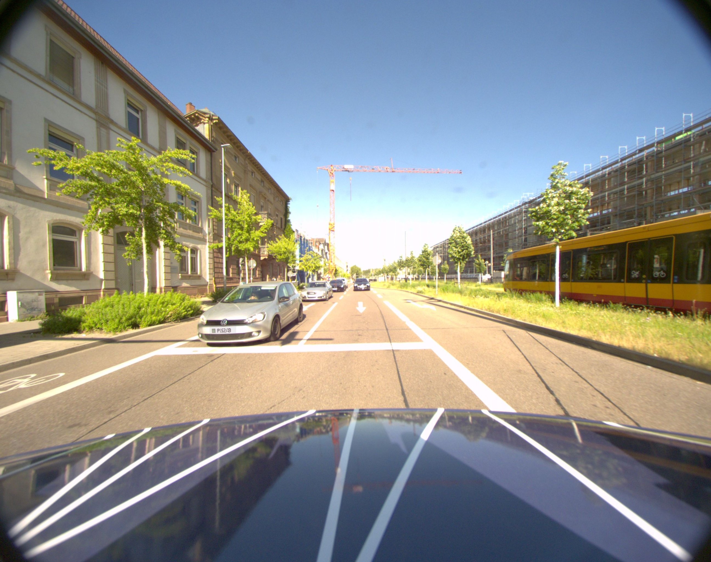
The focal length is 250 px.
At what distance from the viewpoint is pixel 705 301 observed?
734cm

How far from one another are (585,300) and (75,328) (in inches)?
755

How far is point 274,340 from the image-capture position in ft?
20.0

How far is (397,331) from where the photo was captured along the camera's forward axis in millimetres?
7243

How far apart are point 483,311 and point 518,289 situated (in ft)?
30.1

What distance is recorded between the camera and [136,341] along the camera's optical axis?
719cm

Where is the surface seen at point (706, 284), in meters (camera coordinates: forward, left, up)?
(7.37, -10.31, -0.02)

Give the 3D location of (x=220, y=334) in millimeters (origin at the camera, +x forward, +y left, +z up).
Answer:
(5955, 3241, -1202)

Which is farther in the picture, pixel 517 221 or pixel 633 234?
pixel 517 221

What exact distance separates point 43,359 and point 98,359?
3.05 ft

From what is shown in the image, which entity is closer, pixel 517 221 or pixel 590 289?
pixel 590 289

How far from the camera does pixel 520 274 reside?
16478mm

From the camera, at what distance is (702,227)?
24.4ft

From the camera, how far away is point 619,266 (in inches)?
390

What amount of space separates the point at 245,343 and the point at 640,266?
13530mm

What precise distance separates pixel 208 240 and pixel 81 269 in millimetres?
9365

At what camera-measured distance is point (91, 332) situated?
7241 mm

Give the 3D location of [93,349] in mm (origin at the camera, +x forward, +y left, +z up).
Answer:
(6089, 6430, -1595)

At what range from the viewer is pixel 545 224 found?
9417 mm

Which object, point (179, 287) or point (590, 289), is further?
point (179, 287)

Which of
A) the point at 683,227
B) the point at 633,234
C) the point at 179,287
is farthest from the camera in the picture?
the point at 179,287

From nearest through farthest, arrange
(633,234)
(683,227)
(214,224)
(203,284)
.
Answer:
1. (683,227)
2. (633,234)
3. (203,284)
4. (214,224)

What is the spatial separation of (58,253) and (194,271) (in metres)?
7.35
